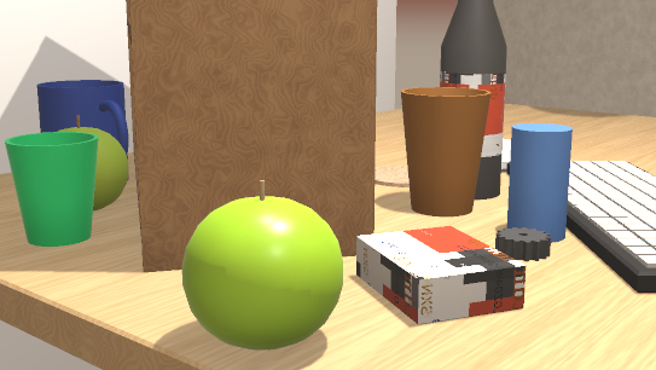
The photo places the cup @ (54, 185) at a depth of 0.58 meters.
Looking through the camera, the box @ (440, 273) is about 0.45 meters away.
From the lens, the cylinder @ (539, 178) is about 0.59 meters away.
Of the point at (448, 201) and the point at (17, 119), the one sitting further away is the point at (17, 119).
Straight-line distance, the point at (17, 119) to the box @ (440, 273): 0.74 meters.
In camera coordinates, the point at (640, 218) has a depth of 0.61 meters.
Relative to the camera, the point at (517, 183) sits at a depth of 0.60 meters.
